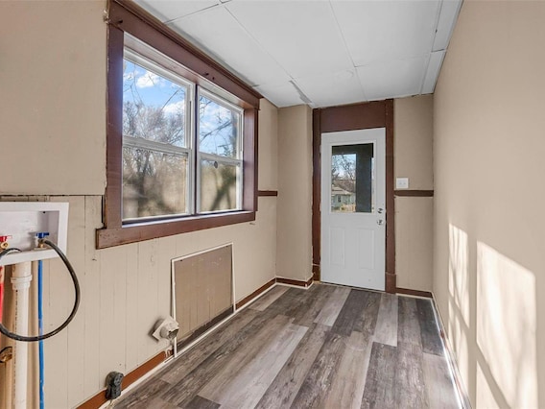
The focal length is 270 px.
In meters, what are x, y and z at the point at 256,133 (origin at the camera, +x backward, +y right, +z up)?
(-3.29, -0.19, 0.86)

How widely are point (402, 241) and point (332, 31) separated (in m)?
2.56

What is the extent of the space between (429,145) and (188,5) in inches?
116

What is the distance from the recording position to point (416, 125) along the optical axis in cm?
334

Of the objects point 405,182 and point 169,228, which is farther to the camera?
point 405,182

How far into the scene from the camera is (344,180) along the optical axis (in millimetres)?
3796

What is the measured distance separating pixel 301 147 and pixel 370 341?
2.47 meters

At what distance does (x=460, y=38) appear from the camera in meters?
1.82

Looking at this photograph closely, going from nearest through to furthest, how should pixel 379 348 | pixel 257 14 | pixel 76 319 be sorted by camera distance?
pixel 76 319, pixel 257 14, pixel 379 348

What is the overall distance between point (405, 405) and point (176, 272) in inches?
70.8

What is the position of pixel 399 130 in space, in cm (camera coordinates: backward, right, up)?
(-342, 162, 95)

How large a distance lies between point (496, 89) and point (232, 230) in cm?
237

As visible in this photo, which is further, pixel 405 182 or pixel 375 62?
pixel 405 182

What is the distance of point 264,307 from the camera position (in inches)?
121

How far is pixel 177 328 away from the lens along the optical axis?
2073 millimetres

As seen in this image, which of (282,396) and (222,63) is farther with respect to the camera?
(222,63)

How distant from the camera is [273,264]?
12.6ft

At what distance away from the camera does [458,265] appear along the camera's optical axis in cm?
185

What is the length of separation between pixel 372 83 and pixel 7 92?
3021 millimetres

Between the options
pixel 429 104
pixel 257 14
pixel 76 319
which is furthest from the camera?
pixel 429 104

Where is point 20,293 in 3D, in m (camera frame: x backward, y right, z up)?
(-1.24, -1.14, -0.40)

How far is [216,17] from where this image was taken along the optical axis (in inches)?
75.6

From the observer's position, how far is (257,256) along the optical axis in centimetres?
340
